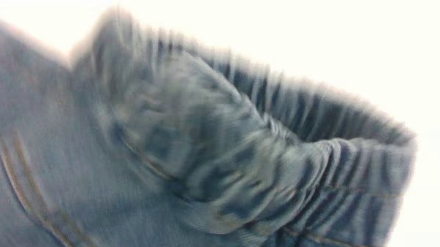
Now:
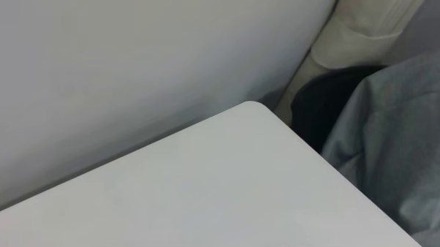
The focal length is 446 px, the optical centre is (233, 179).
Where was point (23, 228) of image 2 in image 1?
out of view
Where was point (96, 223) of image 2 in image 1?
out of view
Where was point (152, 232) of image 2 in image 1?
out of view
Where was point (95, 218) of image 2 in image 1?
out of view
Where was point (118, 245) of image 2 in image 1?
out of view
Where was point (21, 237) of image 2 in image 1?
out of view
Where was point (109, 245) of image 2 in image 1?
out of view
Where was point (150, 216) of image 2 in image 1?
out of view
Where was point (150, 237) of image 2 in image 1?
out of view
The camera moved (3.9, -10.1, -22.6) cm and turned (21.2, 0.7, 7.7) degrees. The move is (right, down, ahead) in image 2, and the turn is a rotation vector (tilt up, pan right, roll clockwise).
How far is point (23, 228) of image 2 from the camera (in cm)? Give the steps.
Same point in image 1: out of view, so can't triangulate
Estimated depth ≈ 45.9 cm
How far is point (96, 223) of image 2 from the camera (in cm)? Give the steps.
Same point in image 1: out of view, so can't triangulate
Estimated depth ≈ 49.2 cm
